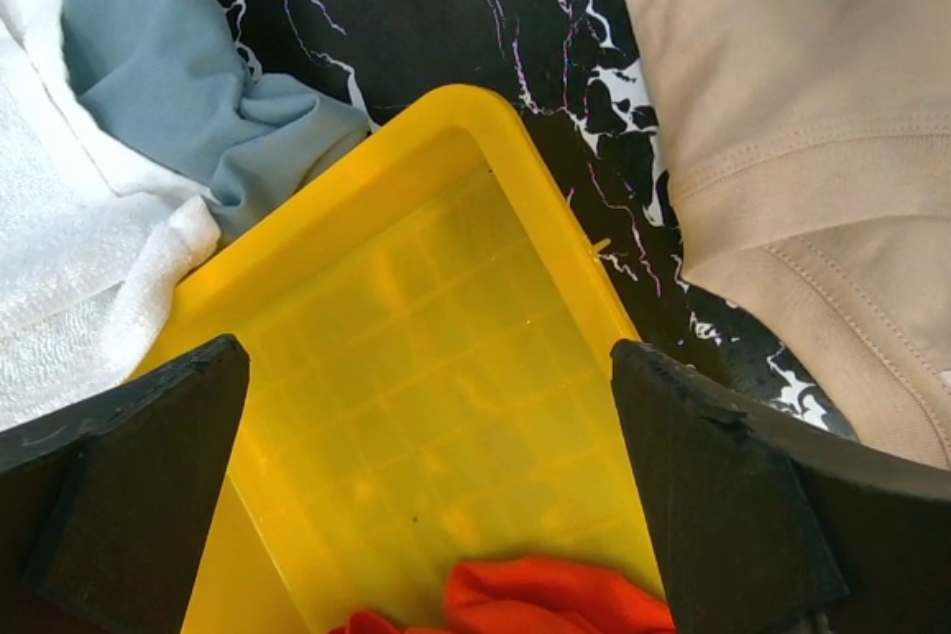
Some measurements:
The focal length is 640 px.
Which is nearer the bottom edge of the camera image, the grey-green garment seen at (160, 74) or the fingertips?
the fingertips

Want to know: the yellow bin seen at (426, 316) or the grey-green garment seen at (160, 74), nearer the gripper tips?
yellow bin

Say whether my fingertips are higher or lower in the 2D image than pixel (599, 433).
higher

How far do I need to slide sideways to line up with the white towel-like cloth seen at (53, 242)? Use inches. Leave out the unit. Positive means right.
-5.7

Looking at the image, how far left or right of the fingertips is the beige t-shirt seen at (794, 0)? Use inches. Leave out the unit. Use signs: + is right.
+4.3

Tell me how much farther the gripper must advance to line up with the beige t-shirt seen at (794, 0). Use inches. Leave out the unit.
4.1

